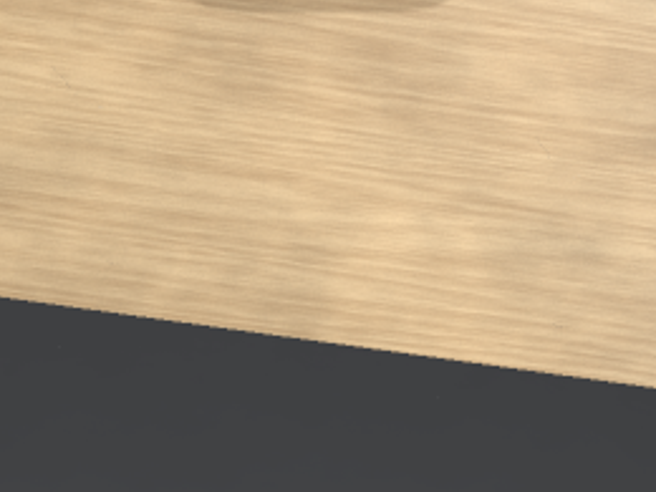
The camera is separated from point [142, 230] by 16.8 inches.
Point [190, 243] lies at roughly 16.8 inches from the camera.
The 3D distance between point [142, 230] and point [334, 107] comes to 3.6 inches.
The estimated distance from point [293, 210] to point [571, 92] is 4.4 inches.
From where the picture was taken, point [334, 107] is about 15.2 inches away.
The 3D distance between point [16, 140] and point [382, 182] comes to 5.2 inches.
